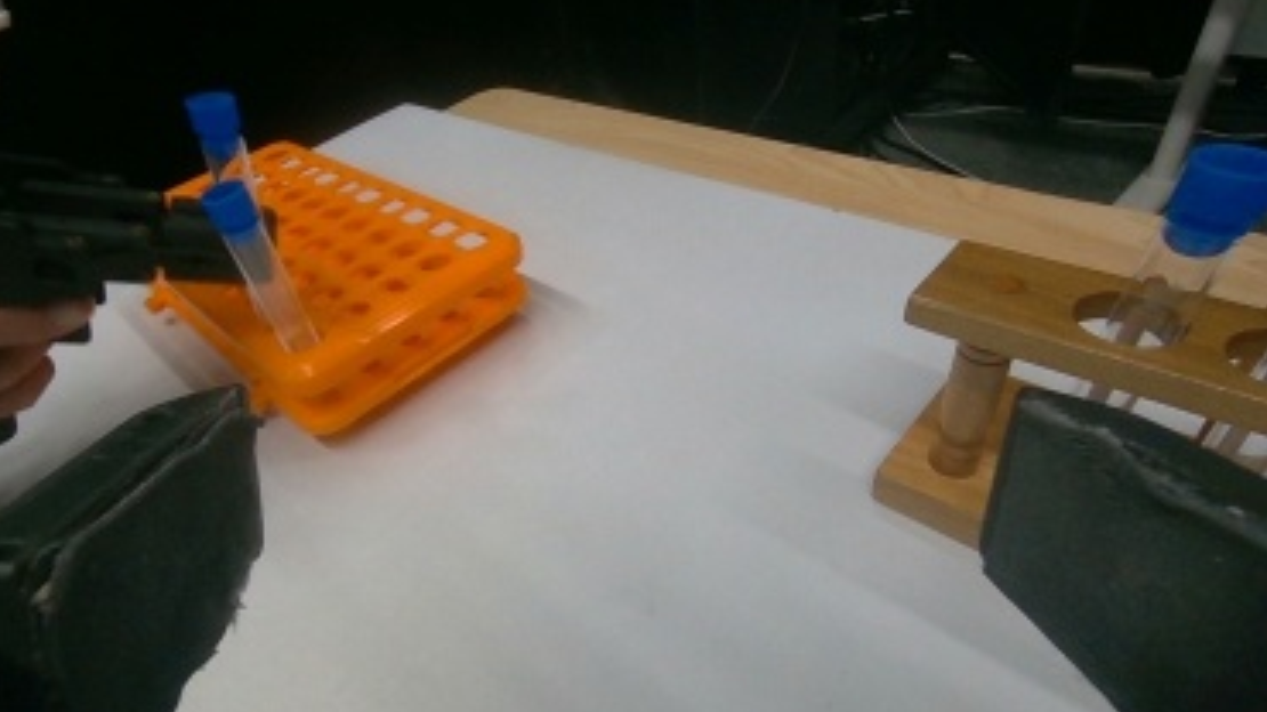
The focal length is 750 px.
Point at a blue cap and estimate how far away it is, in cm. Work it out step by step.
Position in the image: (1217, 210)
Edges: (1217, 145), (1217, 251)
Span in the image = 251 - 145 = 106 px
Real span ≈ 2.2 cm
Distance from the camera = focal length * real span / span in the image = 750 * 2.2 / 106 = 15.6 cm
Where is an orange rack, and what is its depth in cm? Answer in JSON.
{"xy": [402, 265], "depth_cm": 33.7}
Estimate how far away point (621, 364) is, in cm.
33.0
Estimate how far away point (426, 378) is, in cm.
34.7
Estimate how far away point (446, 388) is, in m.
0.338
